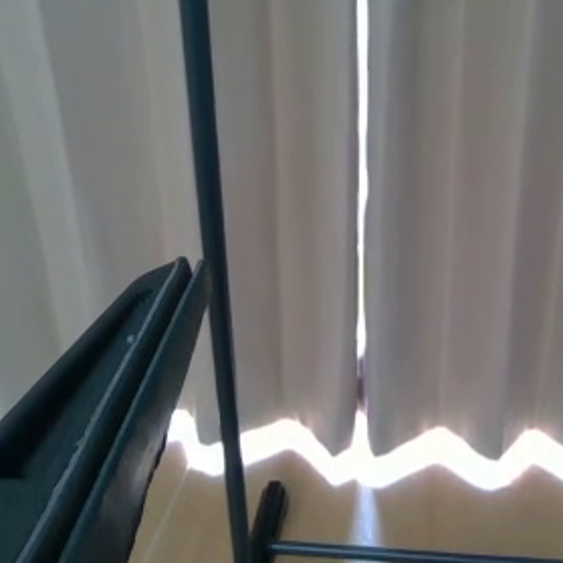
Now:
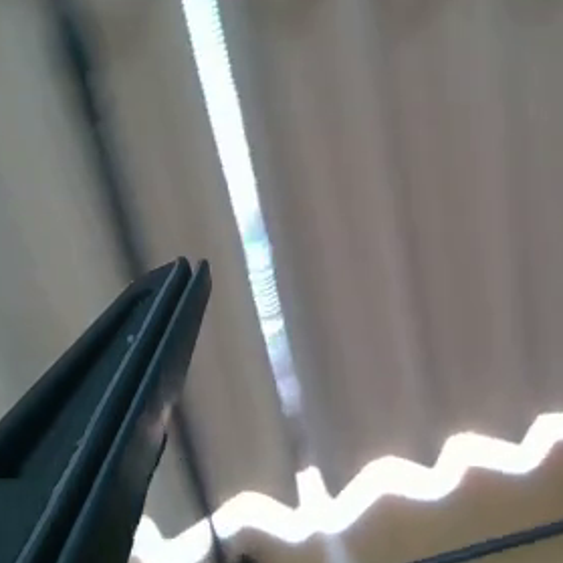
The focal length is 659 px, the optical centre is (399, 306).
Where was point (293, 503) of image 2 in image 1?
[338, 446]
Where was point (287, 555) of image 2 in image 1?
[319, 494]
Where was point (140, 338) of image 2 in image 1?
on the gripper
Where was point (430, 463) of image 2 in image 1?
[496, 453]
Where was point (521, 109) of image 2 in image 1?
out of view
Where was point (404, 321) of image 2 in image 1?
[507, 295]
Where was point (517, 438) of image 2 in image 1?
out of view
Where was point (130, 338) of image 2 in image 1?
on the gripper
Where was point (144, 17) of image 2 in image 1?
out of view
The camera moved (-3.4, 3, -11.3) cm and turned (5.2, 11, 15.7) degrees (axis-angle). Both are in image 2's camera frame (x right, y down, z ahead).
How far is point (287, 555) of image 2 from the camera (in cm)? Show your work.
Match in image 1: (319, 494)
Lens distortion: small
Without the rotation = (319, 494) rotated by (-5.2, -11, -15.7) degrees = (250, 602)
Parallax in y = 602 - 555 = 47 px
Pixels from centre = 602 - 306 = 296 px
Depth = (focal length * move down - pixels from centre * move ahead) / parallax = (659 * 3 - 296 * (-11.3)) / 47 = (1977 - (-3344.8)) / 47 = 5321.8 / 47 = 113.2 cm
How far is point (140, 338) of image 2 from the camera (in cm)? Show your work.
Match in image 1: it moves with the camera, so can't triangulate
Depth by eye ≈ 17.6 cm
